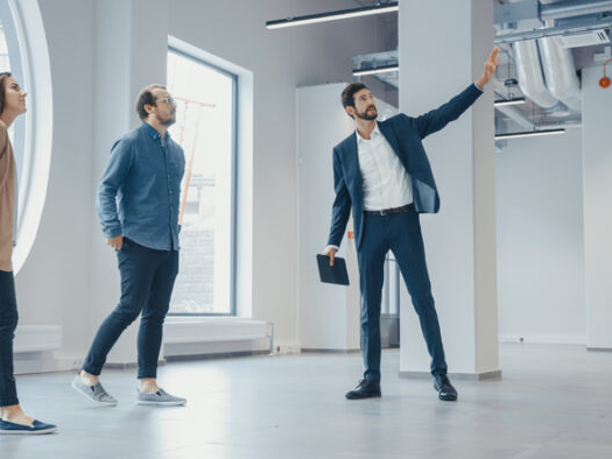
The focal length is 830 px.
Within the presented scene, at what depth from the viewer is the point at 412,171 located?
3946 millimetres

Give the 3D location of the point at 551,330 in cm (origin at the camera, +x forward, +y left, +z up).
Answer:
(1324, -389, -159)

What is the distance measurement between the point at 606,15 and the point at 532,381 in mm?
4825

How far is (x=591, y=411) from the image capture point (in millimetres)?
3355

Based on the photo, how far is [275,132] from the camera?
29.3ft

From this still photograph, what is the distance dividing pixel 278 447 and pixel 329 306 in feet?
21.5

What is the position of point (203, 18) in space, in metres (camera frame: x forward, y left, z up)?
(7.86, 0.97, 2.00)

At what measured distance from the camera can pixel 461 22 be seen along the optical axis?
4911 millimetres

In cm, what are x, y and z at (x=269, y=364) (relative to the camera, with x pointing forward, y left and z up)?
(677, 29, -109)

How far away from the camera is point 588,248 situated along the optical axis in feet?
33.4

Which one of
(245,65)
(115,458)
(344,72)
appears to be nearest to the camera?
(115,458)

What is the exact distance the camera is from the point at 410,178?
13.2 ft

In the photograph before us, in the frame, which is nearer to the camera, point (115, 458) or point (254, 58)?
point (115, 458)

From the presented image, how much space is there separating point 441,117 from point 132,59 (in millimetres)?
3105

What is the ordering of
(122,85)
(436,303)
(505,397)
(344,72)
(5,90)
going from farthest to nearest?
(344,72) → (122,85) → (436,303) → (505,397) → (5,90)

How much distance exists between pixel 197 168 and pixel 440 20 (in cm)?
370

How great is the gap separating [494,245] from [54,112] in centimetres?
326

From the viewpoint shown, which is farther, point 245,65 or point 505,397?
point 245,65

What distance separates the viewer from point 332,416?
318 cm

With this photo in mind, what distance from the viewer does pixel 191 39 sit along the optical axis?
7.67 m

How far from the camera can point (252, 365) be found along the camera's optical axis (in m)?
6.58

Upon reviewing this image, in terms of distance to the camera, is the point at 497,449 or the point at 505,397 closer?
the point at 497,449

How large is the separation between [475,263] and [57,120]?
127 inches
